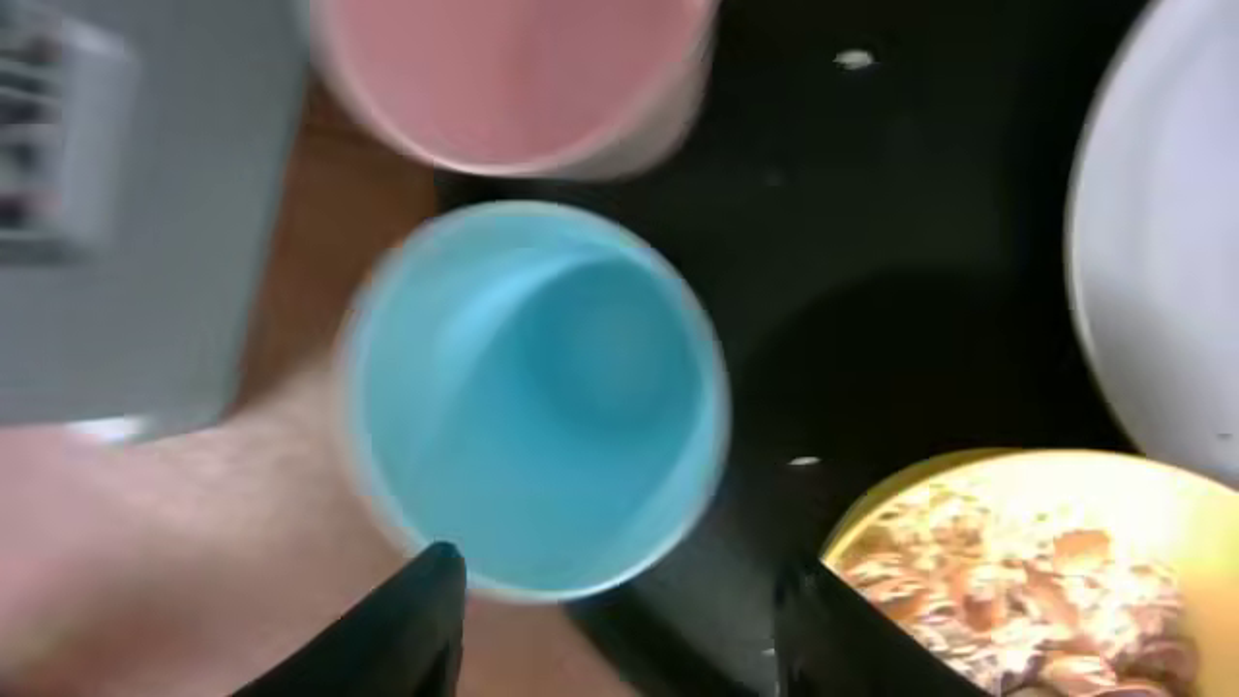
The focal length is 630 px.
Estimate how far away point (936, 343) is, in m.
0.183
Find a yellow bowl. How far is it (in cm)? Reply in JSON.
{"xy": [1164, 510], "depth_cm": 15.0}
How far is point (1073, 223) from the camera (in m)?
0.162
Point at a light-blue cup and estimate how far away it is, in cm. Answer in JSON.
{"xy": [539, 399], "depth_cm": 18.2}
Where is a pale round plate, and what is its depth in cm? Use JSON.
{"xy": [1154, 186], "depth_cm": 16.5}
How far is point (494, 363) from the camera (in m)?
0.169
